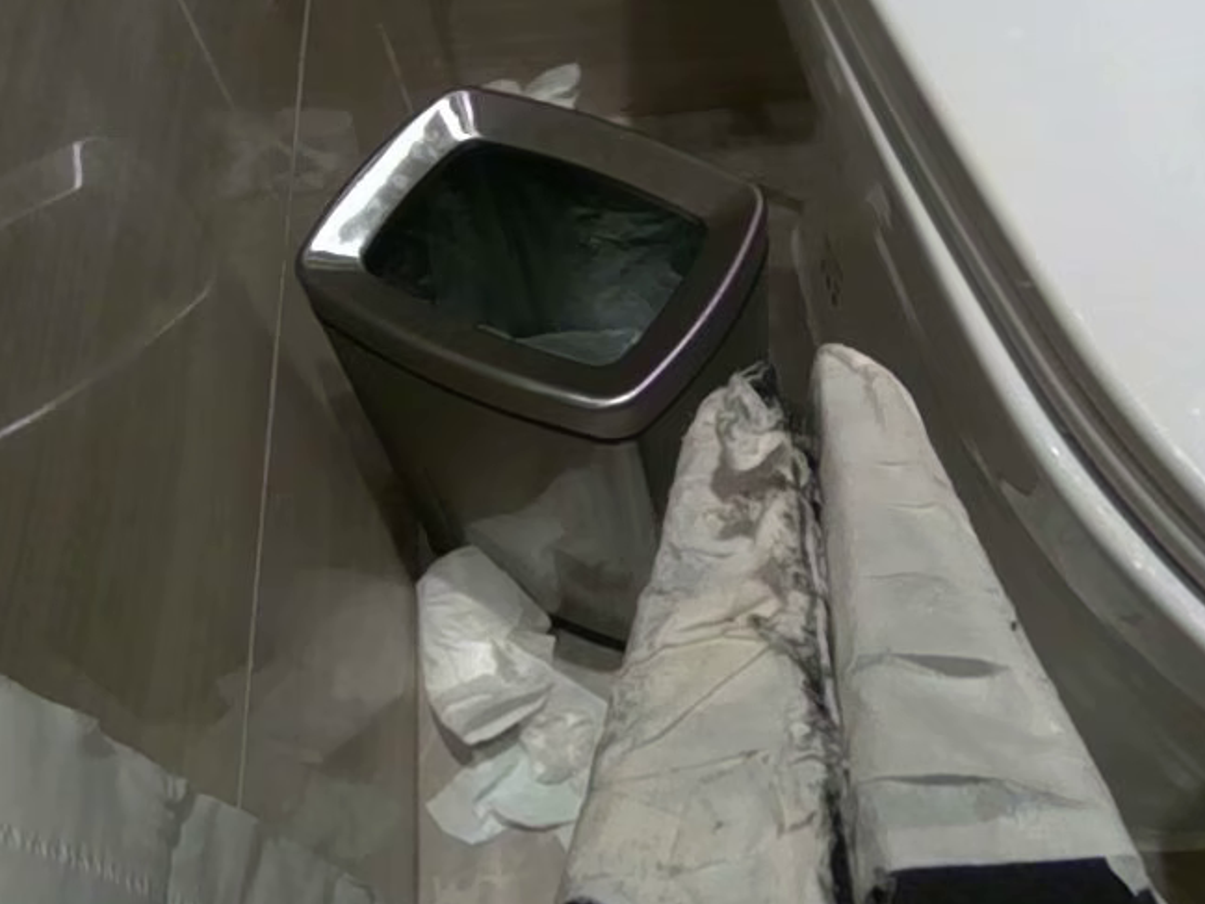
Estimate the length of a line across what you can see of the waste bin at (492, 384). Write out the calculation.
True size: about 29.5 cm
Edges: (425, 525), (617, 127)
Size in pixels = sqrt((617 - 425)^2 + (525 - 127)^2) = 442 px
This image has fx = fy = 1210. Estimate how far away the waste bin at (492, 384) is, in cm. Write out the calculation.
Distance from the camera = focal length * true size / size in pixels = 1210 * 29.5 / 442 = 80.8 cm
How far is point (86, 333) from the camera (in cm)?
44.6
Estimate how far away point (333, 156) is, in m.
0.863
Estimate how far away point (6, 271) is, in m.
0.398
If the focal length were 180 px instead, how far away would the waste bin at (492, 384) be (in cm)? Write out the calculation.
Distance from the camera = focal length * true size / size in pixels = 180 * 29.5 / 442 = 12.0 cm
